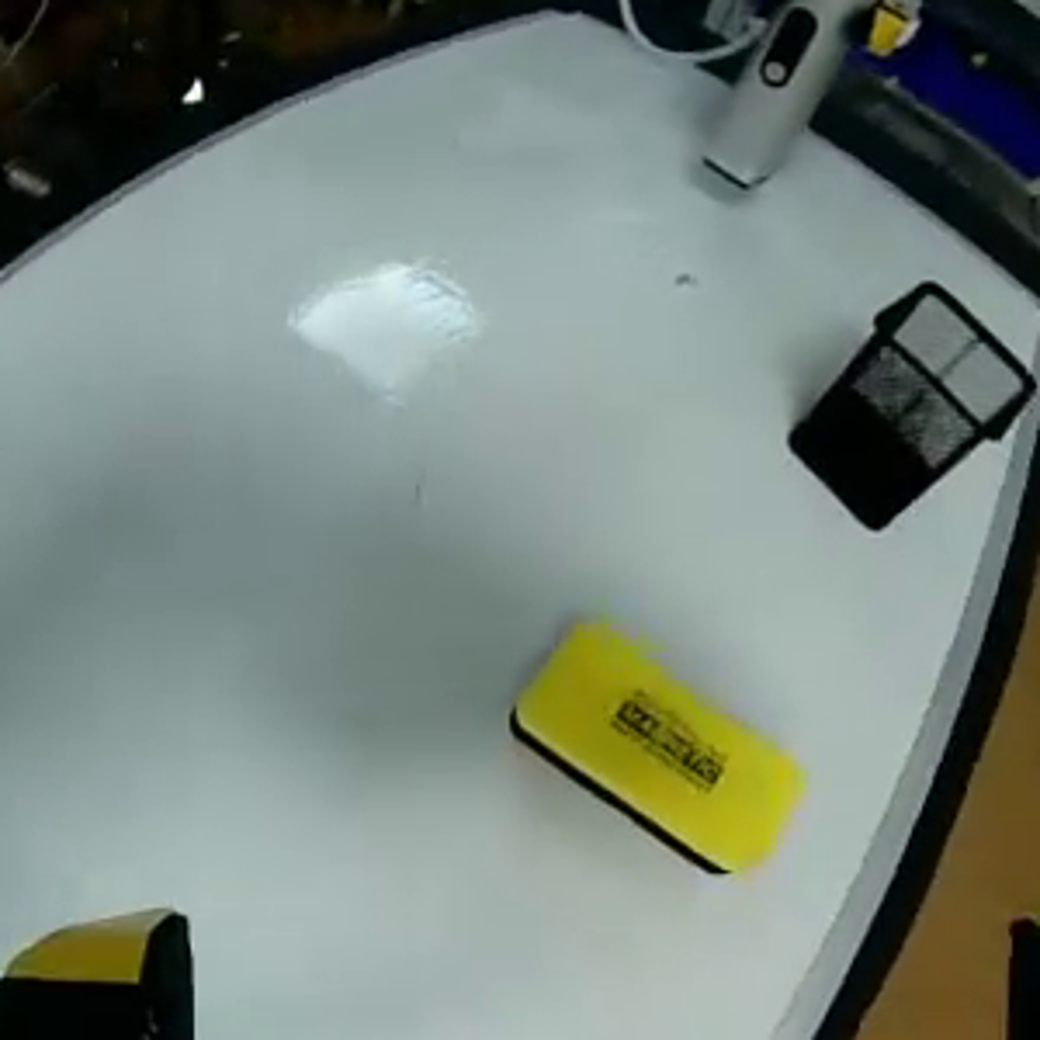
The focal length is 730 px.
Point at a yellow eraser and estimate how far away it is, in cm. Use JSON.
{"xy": [663, 754], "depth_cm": 26.5}
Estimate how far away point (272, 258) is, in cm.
34.4
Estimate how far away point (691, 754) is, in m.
0.268
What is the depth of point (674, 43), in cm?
58.4
